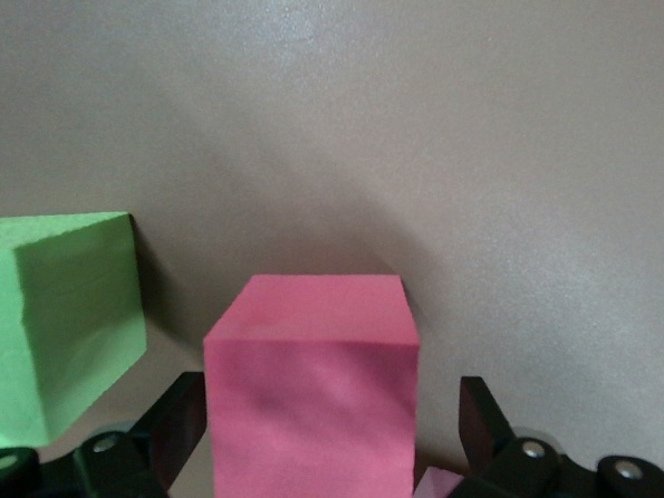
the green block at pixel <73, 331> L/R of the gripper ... left
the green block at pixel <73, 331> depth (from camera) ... 136 millimetres
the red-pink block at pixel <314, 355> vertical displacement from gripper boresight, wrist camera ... 33 millimetres up
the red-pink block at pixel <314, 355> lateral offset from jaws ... 2 millimetres left
